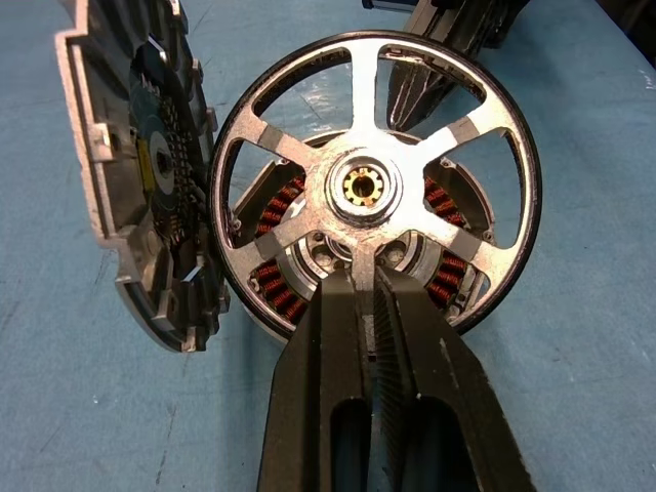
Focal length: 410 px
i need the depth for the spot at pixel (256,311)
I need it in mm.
Roughly 116 millimetres.
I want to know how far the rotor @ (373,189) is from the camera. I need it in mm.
The camera is 104 millimetres from the rotor @ (373,189).
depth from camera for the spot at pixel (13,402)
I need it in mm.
Somewhere near 154 millimetres.
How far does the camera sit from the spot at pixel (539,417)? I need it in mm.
That's 130 millimetres.
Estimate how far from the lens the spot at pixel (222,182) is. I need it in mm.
109 millimetres from the camera.
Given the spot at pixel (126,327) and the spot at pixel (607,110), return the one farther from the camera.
The farther one is the spot at pixel (607,110).
